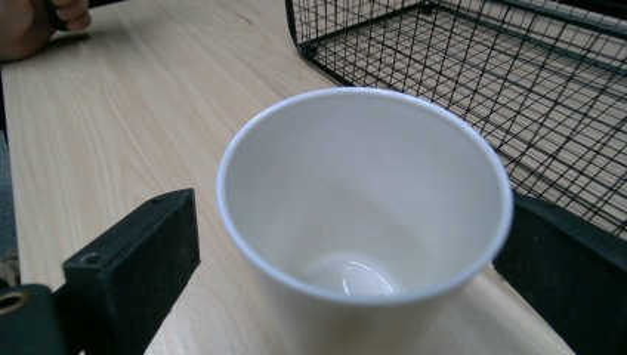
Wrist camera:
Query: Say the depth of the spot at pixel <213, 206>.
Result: Around 20.6 cm
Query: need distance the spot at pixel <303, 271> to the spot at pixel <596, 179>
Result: Around 19.8 cm
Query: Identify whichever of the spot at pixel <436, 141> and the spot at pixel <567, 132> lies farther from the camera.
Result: The spot at pixel <567, 132>
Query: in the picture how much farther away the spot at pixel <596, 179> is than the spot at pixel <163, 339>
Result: Around 5.4 cm
